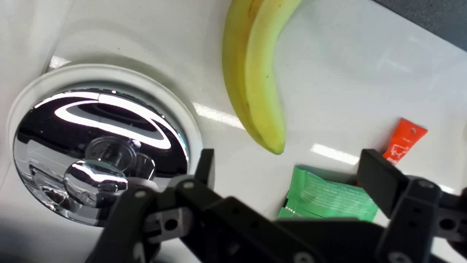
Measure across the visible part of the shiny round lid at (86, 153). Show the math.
True size: about 12.7 cm
Opposite edges: (28, 189), (163, 106)
Size in the image = sqrt((163 - 28)^2 + (189 - 106)^2) = 158 px
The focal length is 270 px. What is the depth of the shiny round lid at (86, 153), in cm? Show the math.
Distance = focal length * true size / size in the image = 270 * 12.7 / 158 = 21.7 cm
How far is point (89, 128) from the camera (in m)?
0.20
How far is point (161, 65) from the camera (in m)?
0.20
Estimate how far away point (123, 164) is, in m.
0.20
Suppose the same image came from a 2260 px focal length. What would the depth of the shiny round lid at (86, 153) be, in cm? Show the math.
Distance = focal length * true size / size in the image = 2260 * 12.7 / 158 = 181.7 cm
